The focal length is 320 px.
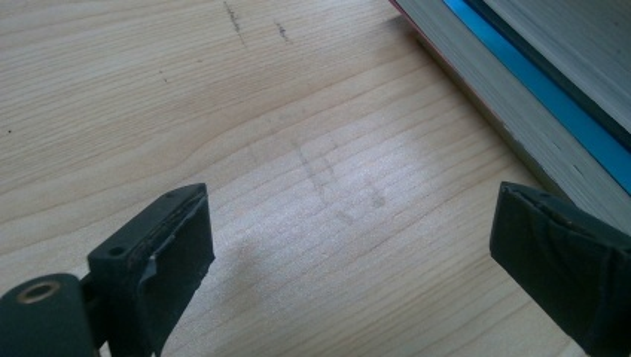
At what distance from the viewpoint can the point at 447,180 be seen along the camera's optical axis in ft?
0.469

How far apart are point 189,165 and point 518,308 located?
14.6 centimetres

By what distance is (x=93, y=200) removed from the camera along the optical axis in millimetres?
132

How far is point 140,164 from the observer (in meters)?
0.139

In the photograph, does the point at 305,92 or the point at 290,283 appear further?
the point at 305,92

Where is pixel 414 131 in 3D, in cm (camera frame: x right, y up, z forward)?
(4.6, 2.2, 15.1)

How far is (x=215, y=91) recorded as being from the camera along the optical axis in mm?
154

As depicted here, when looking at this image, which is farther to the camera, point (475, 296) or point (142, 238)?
point (475, 296)

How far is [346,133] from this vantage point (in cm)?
14.9

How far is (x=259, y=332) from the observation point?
0.387ft

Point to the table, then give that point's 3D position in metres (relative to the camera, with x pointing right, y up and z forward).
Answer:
(223, 112), at (-0.043, 0.031, 0.150)

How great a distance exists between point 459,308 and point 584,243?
0.231ft

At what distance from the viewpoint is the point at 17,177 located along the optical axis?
134 mm

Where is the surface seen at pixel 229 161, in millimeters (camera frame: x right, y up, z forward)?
(-38, 8, 141)

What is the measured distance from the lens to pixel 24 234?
0.126 meters

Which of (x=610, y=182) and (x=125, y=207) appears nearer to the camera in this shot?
(x=610, y=182)

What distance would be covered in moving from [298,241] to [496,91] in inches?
4.00

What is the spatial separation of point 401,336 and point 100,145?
0.148 meters
